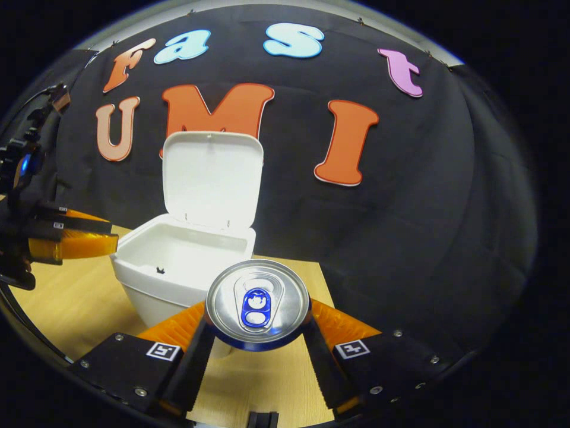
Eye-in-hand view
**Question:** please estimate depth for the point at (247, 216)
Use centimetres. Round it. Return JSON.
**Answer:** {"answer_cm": 34}

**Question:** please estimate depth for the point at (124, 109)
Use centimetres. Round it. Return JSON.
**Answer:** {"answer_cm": 40}

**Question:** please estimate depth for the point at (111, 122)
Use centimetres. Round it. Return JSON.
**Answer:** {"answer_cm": 42}

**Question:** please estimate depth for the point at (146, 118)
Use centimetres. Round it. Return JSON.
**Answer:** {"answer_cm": 44}

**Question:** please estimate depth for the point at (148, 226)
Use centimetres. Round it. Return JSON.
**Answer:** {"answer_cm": 26}

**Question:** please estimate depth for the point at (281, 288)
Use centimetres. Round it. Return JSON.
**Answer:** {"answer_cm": 11}

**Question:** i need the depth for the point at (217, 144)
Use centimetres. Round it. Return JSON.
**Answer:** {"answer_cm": 29}

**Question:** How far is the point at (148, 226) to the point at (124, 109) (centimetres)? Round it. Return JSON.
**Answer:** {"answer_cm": 59}

